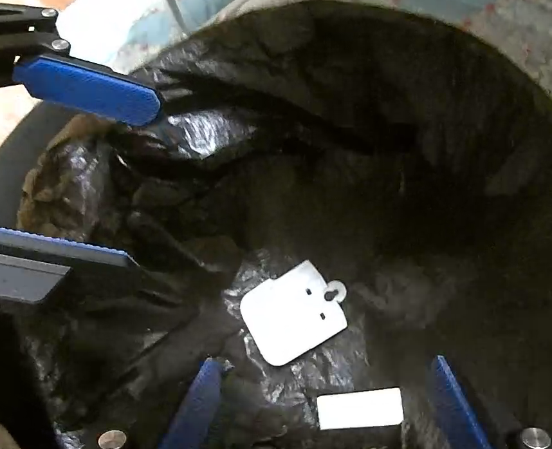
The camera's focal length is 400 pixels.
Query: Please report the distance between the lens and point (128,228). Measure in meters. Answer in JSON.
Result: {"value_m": 0.176}
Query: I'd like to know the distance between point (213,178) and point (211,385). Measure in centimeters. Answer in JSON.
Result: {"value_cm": 11.8}
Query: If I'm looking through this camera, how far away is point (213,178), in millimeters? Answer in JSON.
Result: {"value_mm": 201}
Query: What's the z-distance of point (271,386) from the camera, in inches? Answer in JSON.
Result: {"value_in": 10.2}
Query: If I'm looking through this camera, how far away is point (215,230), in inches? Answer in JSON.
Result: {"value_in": 9.5}
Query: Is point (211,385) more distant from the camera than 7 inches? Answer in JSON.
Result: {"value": false}
